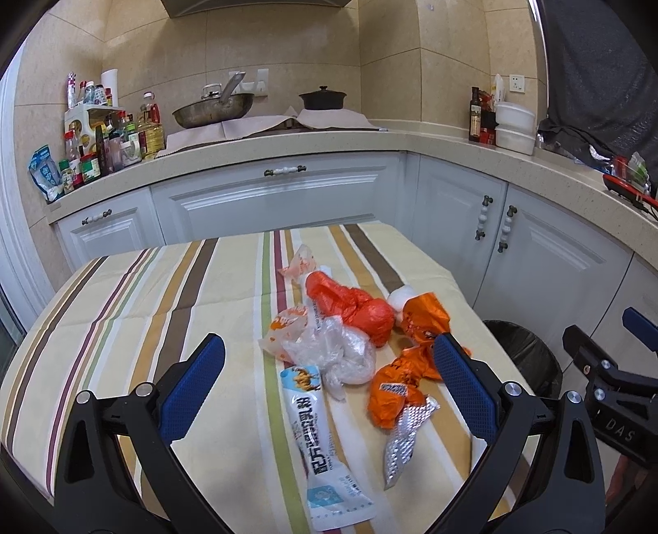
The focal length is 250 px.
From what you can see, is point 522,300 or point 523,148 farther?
point 523,148

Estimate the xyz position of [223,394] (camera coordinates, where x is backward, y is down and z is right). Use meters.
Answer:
(-0.197, 0.118, -0.098)

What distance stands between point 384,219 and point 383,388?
2.519ft

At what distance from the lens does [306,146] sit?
0.637 m

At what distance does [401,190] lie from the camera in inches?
32.88

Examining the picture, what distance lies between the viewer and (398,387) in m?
0.168

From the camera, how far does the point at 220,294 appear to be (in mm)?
323

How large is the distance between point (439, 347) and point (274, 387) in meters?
0.161

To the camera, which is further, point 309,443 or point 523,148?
point 523,148

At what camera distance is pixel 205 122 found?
671mm

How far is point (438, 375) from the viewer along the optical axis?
0.660 feet

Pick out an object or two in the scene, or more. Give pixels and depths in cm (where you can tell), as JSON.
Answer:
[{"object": "beige counter", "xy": [288, 136], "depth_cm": 60.5}, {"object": "silver foil wrapper", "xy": [401, 442], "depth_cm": 14.4}, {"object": "red bag", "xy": [354, 306], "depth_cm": 24.2}, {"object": "striped tablecloth", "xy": [165, 296], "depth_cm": 31.7}, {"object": "white wad", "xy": [401, 297]}, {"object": "black pot", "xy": [323, 99], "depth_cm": 81.3}]

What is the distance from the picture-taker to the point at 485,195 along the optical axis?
49.9 cm

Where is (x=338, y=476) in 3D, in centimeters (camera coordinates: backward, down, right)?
(-12.2, 13.6, 0.6)

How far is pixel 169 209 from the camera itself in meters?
0.596

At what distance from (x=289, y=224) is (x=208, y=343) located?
676 mm

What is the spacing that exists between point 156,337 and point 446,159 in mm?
736
